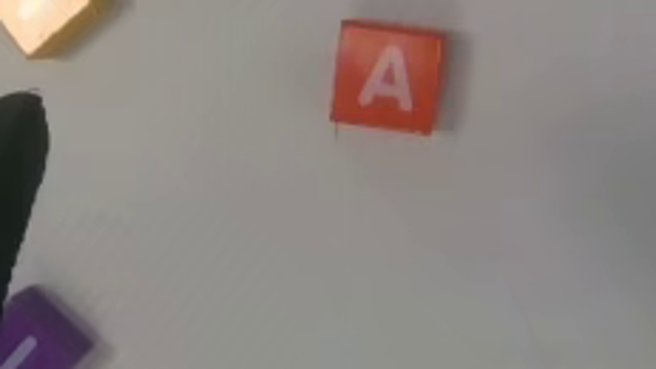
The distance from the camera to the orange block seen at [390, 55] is 26.4 centimeters.
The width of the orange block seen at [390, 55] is 3.1 centimeters.
